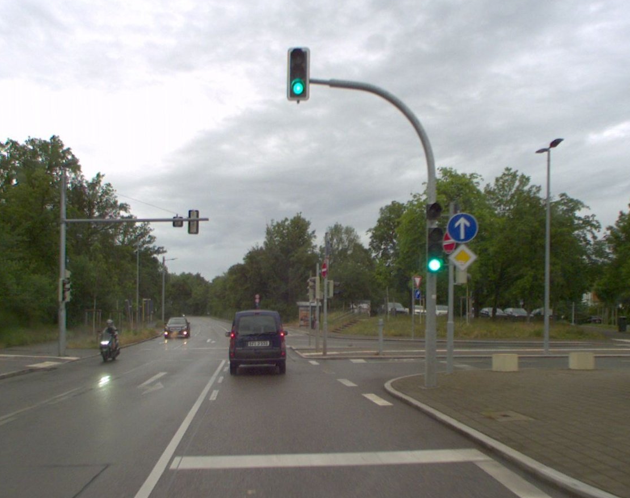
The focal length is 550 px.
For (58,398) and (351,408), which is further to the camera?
(58,398)

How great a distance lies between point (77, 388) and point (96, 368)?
5009 millimetres

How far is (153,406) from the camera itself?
30.4 ft

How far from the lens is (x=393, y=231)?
49489 millimetres

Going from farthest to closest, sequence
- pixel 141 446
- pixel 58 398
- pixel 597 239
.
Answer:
1. pixel 597 239
2. pixel 58 398
3. pixel 141 446

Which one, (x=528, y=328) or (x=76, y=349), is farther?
(x=528, y=328)

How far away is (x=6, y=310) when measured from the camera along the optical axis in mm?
32845

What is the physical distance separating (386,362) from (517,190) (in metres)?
27.0

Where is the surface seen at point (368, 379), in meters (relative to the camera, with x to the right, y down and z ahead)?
(1.26, 3.17, 13.29)

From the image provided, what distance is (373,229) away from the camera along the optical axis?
50.6m

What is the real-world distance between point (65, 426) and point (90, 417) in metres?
0.58

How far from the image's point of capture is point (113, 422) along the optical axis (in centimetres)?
793

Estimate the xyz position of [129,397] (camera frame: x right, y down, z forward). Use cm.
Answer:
(-378, 295, 1062)

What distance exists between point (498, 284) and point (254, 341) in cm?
3205

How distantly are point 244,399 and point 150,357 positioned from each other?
12.7m

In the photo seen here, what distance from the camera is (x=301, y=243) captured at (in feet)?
265

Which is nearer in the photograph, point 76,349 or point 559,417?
point 559,417

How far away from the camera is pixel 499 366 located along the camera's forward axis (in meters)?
14.6

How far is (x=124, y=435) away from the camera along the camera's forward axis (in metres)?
6.99

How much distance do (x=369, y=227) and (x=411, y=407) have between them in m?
41.9

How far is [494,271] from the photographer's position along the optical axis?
42821mm

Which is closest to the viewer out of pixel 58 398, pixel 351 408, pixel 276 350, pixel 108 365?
pixel 351 408

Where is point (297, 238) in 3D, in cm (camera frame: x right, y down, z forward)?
(-278, -123, 7921)
